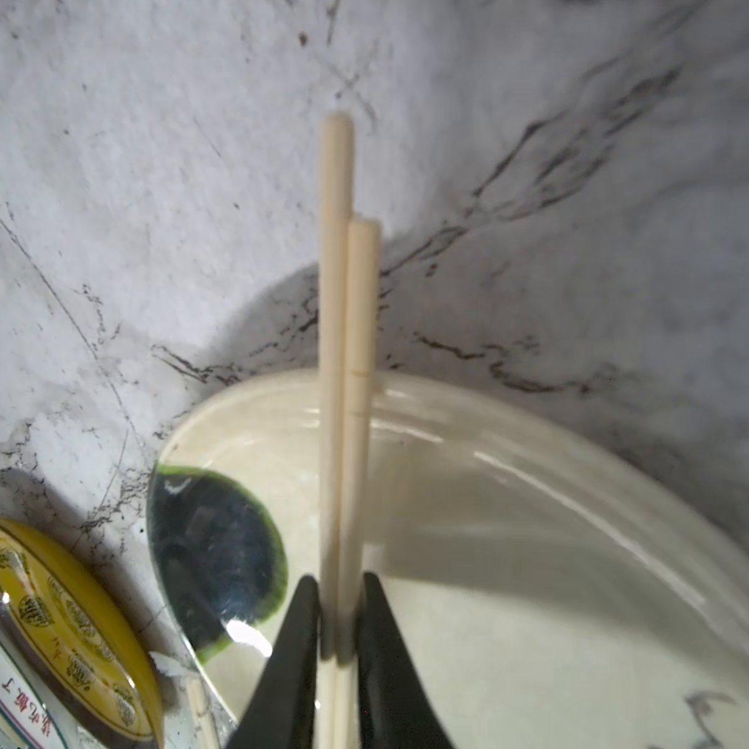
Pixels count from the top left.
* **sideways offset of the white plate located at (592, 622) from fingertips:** 2 in to the right
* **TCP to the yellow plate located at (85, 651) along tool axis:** 4 in
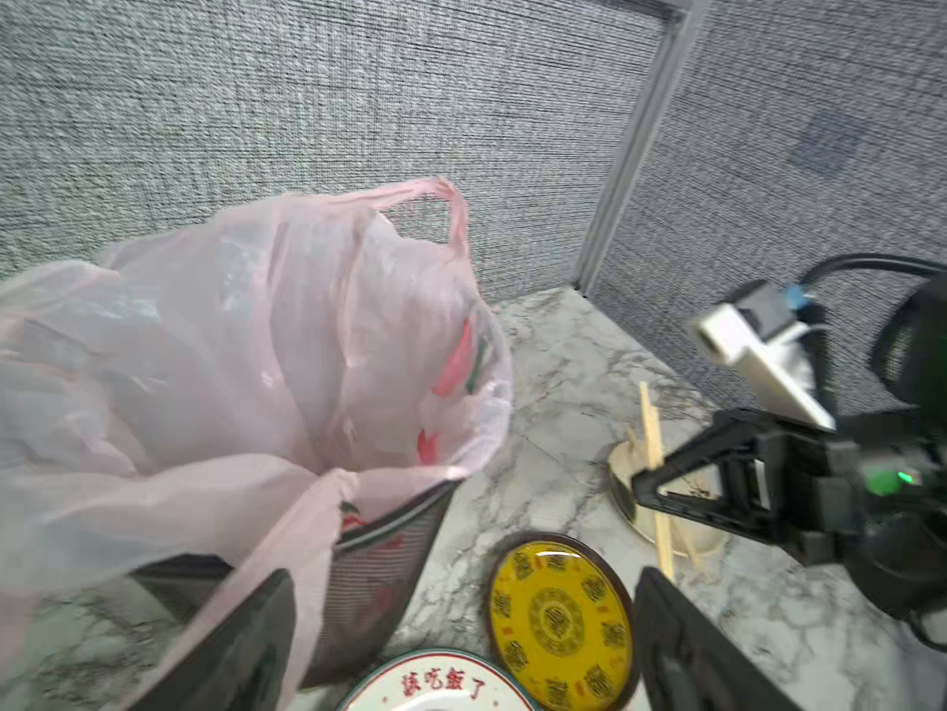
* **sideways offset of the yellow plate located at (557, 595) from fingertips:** 4 in to the right
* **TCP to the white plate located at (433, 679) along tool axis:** 4 in
